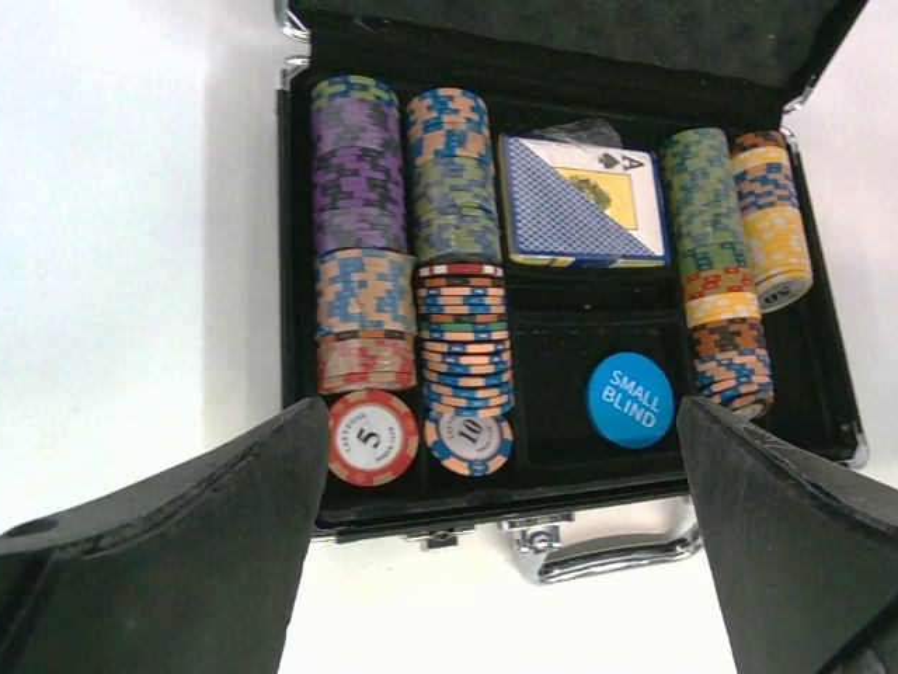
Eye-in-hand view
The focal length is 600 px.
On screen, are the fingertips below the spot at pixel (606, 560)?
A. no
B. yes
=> A
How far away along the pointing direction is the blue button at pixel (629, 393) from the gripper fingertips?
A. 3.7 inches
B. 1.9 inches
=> A
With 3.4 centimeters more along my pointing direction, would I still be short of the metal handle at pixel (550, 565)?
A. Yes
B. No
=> B
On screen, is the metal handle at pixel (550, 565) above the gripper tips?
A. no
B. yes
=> A
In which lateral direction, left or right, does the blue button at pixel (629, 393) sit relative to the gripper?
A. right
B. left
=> A
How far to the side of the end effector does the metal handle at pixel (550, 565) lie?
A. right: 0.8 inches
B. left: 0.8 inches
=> A
